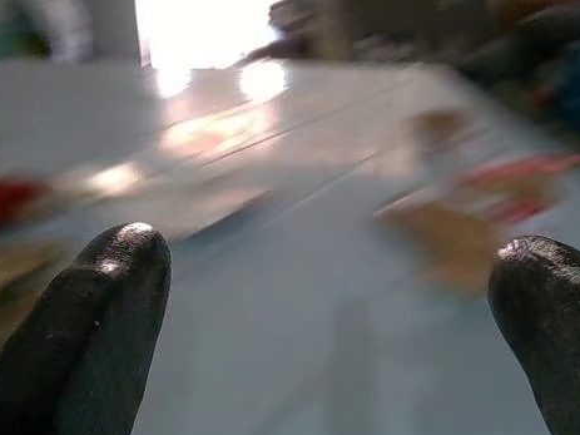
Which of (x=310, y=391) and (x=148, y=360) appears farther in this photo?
(x=310, y=391)

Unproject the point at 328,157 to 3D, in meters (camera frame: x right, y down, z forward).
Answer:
(0.039, -0.062, 0.515)

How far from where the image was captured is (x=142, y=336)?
8.4cm

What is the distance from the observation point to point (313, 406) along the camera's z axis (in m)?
0.241

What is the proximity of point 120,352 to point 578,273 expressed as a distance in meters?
0.073

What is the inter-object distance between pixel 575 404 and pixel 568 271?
2.1cm

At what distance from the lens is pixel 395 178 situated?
47.2 centimetres

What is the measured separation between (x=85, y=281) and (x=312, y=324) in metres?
0.226

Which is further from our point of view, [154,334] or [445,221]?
[445,221]

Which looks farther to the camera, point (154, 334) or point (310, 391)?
point (310, 391)

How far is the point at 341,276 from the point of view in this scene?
0.333 metres

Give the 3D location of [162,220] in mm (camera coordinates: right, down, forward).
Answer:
(-95, 2, 372)

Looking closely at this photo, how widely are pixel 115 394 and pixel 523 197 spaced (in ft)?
1.302

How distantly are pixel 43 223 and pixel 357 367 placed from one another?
0.250 meters

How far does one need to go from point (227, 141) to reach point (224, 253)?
221 millimetres

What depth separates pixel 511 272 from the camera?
9.5cm

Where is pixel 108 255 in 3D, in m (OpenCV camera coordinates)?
(-0.031, 0.006, 0.084)

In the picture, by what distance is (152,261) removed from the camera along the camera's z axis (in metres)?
0.091

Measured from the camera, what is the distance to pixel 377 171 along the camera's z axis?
19.12 inches

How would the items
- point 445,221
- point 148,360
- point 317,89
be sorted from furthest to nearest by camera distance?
point 317,89
point 445,221
point 148,360

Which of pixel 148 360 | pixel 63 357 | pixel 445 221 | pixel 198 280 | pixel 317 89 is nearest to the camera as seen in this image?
pixel 63 357

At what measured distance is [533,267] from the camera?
0.293 ft

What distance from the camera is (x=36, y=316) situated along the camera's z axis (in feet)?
0.228
